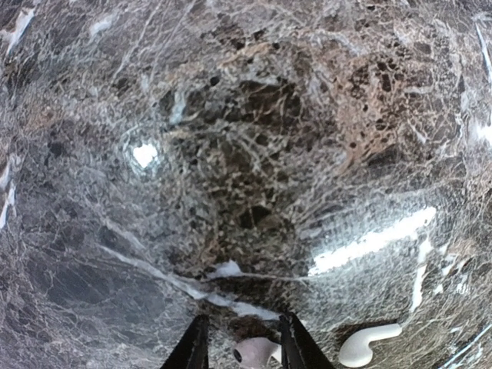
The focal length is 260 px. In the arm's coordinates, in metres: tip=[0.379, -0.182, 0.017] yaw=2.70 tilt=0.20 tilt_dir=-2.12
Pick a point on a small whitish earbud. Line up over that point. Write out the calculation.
Small whitish earbud: at (254, 353)
Going straight down, the gripper lands at: (245, 322)
Gap right in the picture ≈ 0.003 m
Gap up in the picture ≈ -0.014 m
Picture right, in the arm's axes = (cos(yaw), sin(yaw)) = (cos(2.70), sin(2.70)) = (-0.904, 0.427)
Picture up, in the arm's axes = (-sin(yaw), cos(yaw)) = (-0.427, -0.904)
Move = gap right × picture right + gap up × picture up = 0.003 × (-0.904, 0.427) + (-0.014) × (-0.427, -0.904) = (0.003, 0.014) m
Target = tip + move = (0.379, -0.182) + (0.003, 0.014) = (0.382, -0.168) m
Length of the move = √(0.003² + 0.014²) = 0.014 m
Lined up to begin with (within 0.02 m)? 0.014 < 0.02, so yes
